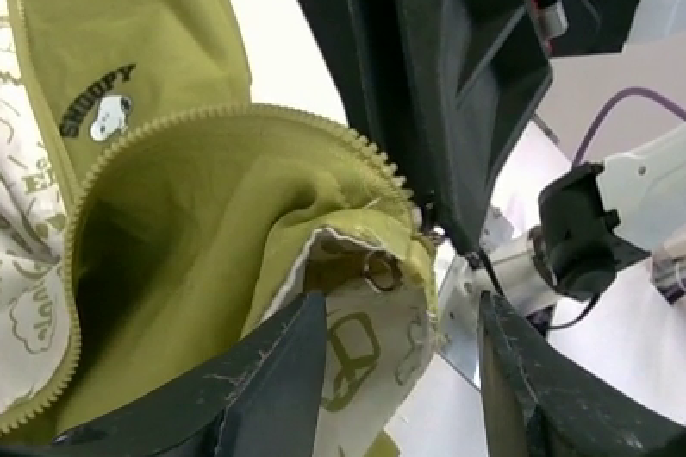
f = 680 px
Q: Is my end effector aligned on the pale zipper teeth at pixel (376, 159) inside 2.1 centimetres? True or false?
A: True
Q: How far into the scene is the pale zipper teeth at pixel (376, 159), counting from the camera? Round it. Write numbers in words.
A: Seventeen centimetres
